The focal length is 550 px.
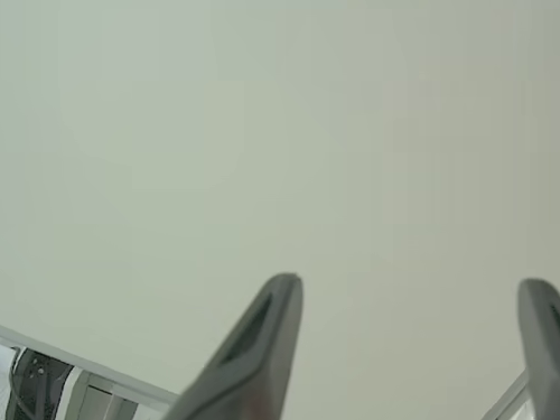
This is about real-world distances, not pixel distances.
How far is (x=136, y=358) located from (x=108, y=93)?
0.445m

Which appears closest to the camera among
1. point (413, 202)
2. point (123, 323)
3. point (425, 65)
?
point (425, 65)

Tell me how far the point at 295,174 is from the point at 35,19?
1.147 ft

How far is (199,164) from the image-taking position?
2.611 ft

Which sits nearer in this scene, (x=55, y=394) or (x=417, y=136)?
(x=417, y=136)

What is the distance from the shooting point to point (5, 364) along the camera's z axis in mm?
1181

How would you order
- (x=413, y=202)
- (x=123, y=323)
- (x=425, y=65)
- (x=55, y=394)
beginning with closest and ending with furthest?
(x=425, y=65)
(x=413, y=202)
(x=123, y=323)
(x=55, y=394)

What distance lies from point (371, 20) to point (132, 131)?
1.123ft

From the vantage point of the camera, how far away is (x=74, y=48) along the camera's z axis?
0.757 m

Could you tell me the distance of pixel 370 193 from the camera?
30.00 inches

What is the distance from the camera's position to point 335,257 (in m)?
0.820

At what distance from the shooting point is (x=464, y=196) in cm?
73.6

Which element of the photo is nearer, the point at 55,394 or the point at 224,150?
the point at 224,150

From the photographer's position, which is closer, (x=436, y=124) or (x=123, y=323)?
(x=436, y=124)

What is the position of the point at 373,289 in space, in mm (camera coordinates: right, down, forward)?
(138, 121, 830)

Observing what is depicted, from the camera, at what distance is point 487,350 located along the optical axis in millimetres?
840

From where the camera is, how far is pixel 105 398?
4.085 ft

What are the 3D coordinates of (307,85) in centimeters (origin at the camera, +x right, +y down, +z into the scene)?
(3.5, -15.4, 71.7)

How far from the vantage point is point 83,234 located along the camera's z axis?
0.884 metres

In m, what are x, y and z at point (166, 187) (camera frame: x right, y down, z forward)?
(-0.152, -0.028, 0.822)

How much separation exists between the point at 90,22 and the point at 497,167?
52.9 cm

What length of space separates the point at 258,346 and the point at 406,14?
0.638 meters

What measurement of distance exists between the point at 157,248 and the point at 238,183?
0.557 ft
